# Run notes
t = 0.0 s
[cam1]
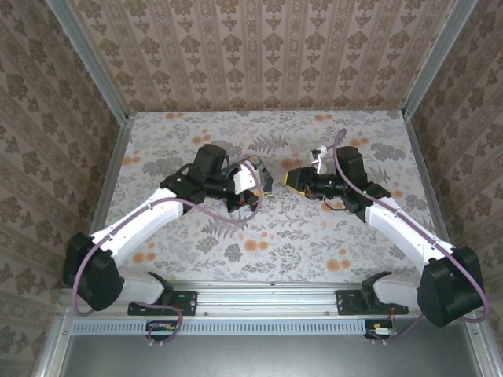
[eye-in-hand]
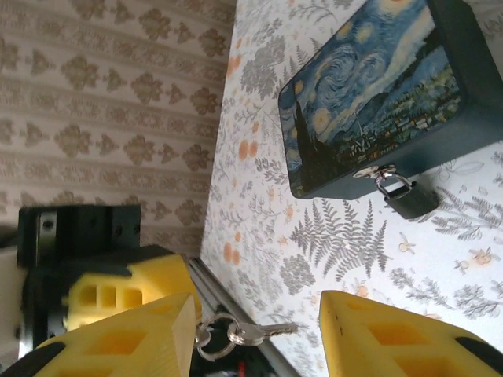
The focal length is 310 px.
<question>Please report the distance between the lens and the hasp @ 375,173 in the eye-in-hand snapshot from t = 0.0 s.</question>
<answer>0.248 m</answer>
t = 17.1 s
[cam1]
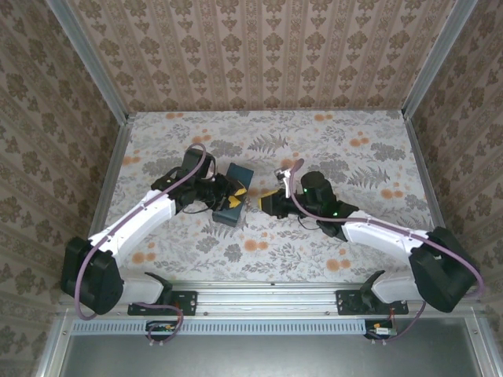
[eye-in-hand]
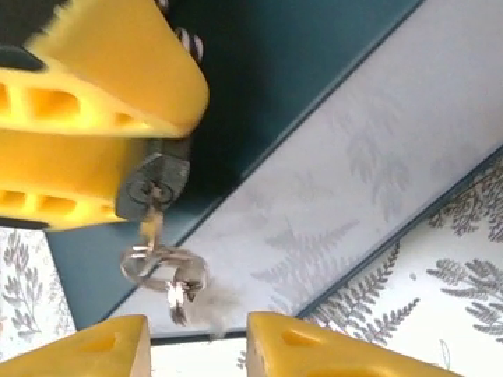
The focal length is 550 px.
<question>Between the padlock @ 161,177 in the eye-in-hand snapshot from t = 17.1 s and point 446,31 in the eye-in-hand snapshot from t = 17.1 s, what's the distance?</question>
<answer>0.081 m</answer>
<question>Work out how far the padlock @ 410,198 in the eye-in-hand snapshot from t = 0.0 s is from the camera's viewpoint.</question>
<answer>0.250 m</answer>
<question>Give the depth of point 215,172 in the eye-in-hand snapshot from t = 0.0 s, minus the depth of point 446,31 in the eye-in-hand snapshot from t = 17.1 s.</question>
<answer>0.565 m</answer>
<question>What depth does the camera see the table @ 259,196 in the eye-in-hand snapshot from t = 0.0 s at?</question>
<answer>0.516 m</answer>
